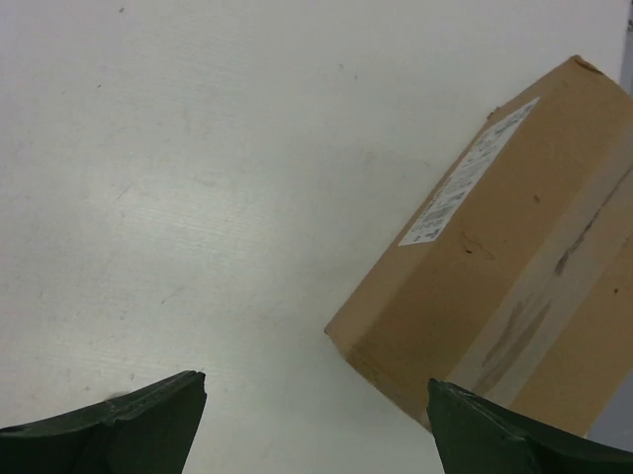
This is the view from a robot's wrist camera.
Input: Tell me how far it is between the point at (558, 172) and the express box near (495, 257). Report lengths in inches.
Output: 2.6 inches
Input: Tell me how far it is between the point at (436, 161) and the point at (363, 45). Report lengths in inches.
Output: 4.7 inches
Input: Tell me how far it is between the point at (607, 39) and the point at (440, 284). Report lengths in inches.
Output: 12.3 inches
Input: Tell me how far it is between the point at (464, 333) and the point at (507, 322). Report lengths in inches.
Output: 1.1 inches
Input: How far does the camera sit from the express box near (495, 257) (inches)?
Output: 9.1 inches
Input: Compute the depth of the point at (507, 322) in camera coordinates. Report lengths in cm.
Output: 23.2 centimeters
